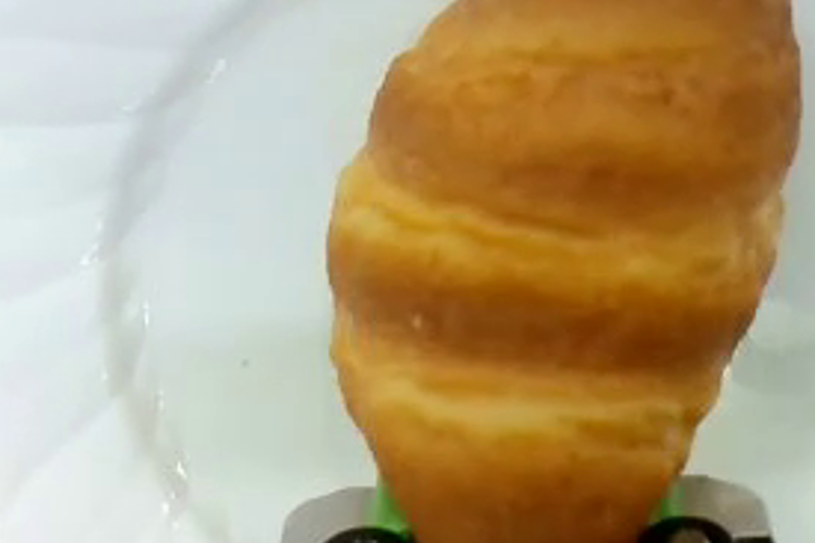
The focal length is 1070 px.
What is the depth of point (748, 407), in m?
0.16
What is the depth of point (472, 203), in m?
0.11
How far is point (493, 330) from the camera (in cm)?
11.1
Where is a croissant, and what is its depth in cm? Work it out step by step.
Pixel: (552, 229)
Edges: (332, 211), (734, 347)
Size in the image = √((734 - 332)² + (347 - 211)²) = 424 px
Actual size ≈ 4.8 cm
Depth = focal length × actual size / size in the image = 1070 × 4.8 / 424 = 12.1 cm
